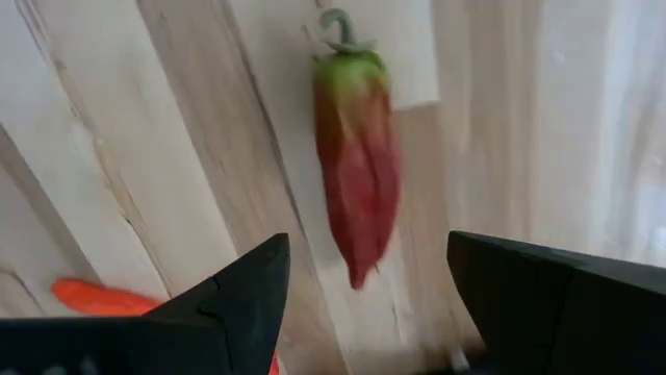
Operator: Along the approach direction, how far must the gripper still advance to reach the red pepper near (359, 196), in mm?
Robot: 60
